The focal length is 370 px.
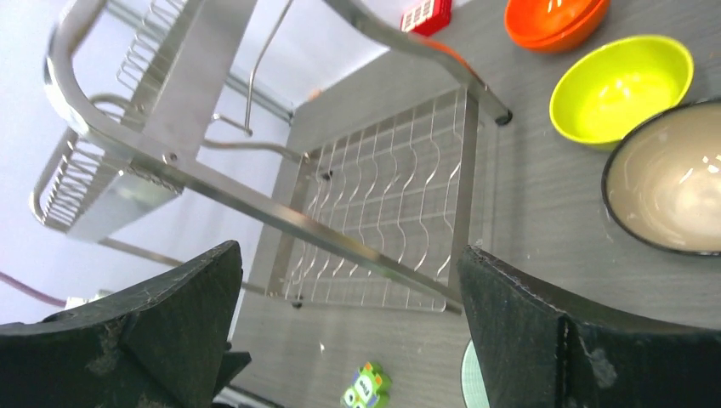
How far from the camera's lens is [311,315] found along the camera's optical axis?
63.0cm

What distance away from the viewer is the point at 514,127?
0.47 metres

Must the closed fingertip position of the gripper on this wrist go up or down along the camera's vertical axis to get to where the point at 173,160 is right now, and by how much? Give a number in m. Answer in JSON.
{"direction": "up", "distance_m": 0.045}

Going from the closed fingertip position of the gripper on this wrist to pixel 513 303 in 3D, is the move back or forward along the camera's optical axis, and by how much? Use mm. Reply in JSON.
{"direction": "back", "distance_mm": 52}

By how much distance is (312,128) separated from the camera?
2.970 feet

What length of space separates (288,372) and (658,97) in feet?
2.02

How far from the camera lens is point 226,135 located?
95.0cm

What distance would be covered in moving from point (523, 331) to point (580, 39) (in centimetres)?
45.3

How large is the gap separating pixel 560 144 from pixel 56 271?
0.85 m

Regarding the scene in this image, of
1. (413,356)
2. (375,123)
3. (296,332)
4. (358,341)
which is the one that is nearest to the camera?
(413,356)

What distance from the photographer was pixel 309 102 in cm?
98.7

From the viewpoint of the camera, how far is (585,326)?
2.70 inches

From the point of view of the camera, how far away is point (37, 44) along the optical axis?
698 mm

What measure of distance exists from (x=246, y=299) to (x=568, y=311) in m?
0.81

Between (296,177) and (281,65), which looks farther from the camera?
(281,65)

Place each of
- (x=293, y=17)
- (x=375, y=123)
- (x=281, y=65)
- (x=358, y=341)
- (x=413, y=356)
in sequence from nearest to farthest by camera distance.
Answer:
(x=413, y=356), (x=358, y=341), (x=375, y=123), (x=293, y=17), (x=281, y=65)

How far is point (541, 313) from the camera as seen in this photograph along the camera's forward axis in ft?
0.27

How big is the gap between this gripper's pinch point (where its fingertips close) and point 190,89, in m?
0.15

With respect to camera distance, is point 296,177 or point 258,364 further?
point 296,177

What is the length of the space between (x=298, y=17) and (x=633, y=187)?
0.71 m

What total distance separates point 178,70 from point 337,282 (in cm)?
45.1

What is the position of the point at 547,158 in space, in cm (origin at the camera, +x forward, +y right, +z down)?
(42.0, 22.0, -5.8)

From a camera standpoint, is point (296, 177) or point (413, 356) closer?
point (413, 356)

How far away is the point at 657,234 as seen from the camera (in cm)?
28.9

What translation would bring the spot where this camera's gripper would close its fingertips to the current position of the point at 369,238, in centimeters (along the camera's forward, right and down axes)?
(44.6, 2.4, 3.0)

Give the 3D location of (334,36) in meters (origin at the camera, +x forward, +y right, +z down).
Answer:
(0.808, -0.048, -0.379)

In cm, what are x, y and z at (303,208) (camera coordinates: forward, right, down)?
(78.3, -11.2, 0.0)
